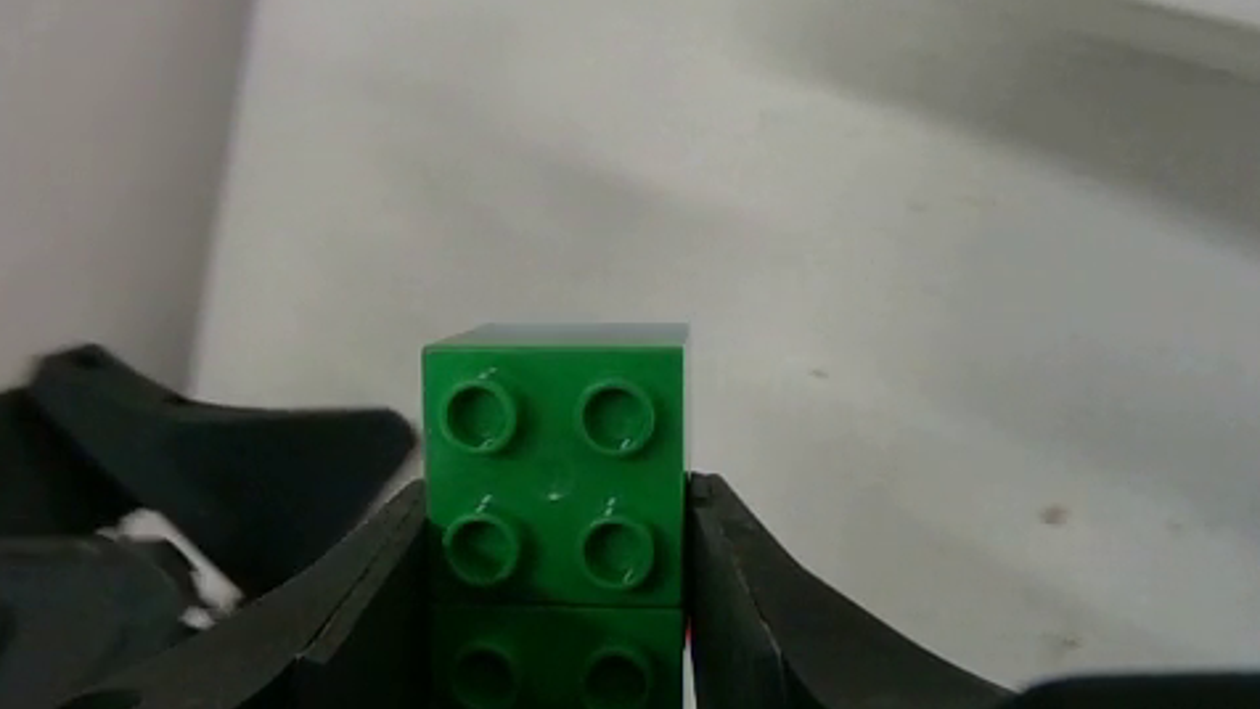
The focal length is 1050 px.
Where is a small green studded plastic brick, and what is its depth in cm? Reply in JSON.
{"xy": [551, 421], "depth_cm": 12.6}
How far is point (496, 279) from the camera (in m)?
0.387
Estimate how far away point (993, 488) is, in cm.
23.1
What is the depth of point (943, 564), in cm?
23.9
